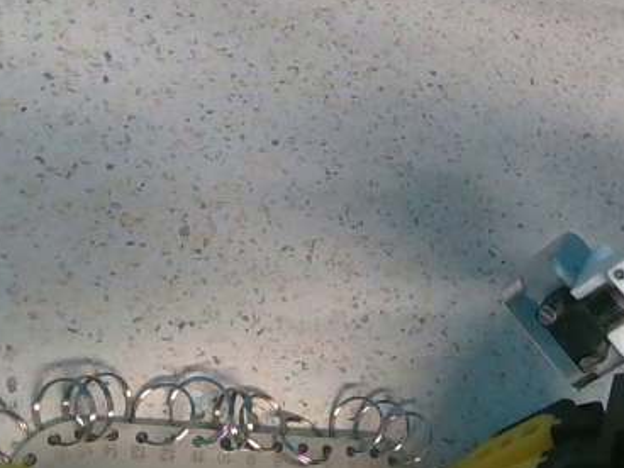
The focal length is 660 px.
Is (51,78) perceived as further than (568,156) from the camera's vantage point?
No

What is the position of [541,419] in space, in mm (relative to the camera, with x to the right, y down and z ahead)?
(89, 72, 249)

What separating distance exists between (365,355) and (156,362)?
0.088 m

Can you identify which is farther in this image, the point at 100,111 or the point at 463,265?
the point at 463,265

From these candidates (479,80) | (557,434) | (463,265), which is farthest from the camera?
(479,80)

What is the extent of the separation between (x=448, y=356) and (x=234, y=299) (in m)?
0.102

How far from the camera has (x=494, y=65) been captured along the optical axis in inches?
15.11

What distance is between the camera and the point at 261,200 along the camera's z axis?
0.958ft

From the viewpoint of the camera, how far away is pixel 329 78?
0.332m

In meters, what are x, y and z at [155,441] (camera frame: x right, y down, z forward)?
(-0.056, 0.075, 0.238)

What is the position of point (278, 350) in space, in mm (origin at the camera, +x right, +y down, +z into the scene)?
(-13, 47, 269)

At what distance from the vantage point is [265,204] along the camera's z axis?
292mm

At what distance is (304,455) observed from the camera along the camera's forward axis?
25.6cm

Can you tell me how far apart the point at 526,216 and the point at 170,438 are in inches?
8.51

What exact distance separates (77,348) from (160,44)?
0.141 meters

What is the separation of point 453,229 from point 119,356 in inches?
6.69

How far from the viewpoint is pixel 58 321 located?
0.794ft

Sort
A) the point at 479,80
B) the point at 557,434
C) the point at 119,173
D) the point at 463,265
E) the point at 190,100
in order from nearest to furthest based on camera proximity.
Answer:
the point at 557,434, the point at 119,173, the point at 190,100, the point at 463,265, the point at 479,80

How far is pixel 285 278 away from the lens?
0.926 ft

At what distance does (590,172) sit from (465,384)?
167mm

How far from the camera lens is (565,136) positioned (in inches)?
15.17

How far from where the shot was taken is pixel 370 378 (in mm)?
280

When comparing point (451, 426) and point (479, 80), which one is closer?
point (451, 426)
